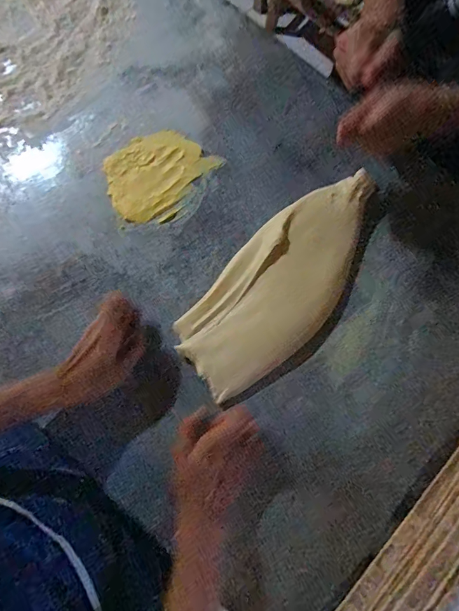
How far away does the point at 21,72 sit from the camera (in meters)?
0.538

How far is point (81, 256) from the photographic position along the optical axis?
488 millimetres

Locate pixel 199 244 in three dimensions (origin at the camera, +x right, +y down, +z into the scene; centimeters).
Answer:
(-4.0, -8.2, 50.1)

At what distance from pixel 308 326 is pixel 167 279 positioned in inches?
7.62

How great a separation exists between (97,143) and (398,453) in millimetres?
571

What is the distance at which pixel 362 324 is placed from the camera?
19.51 inches

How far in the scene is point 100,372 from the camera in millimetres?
429

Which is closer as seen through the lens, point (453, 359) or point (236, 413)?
point (236, 413)

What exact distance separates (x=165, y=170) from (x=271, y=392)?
33.3cm

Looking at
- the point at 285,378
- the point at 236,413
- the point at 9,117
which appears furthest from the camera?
the point at 9,117

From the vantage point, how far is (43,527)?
0.380 metres

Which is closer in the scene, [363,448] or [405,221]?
[363,448]

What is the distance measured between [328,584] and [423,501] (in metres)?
0.149

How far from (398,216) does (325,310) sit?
185 millimetres

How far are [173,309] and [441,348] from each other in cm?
36.4

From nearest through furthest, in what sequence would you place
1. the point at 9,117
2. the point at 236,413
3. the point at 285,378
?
the point at 236,413, the point at 285,378, the point at 9,117

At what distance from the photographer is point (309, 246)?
48.1 centimetres

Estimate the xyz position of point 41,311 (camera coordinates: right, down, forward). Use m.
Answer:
(-0.242, 0.008, 0.476)

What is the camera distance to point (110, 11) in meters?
0.562

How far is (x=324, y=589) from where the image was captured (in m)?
0.435

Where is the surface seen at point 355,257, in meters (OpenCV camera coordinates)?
(0.170, -0.065, 0.500)

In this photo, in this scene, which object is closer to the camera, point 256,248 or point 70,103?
point 256,248

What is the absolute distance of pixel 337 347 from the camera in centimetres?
48.8
